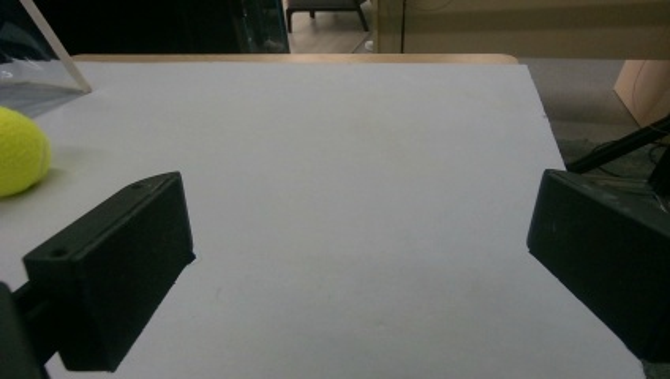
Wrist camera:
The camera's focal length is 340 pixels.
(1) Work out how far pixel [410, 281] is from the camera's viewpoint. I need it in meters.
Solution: From the lens, pixel [410, 281] is about 0.163 metres away.
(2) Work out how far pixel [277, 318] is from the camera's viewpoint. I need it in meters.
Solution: From the lens, pixel [277, 318] is about 0.155 metres away.
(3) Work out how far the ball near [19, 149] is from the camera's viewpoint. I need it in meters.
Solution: From the lens, the ball near [19, 149] is about 0.237 metres away.
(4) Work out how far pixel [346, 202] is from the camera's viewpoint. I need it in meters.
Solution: From the lens, pixel [346, 202] is about 0.213 metres away.
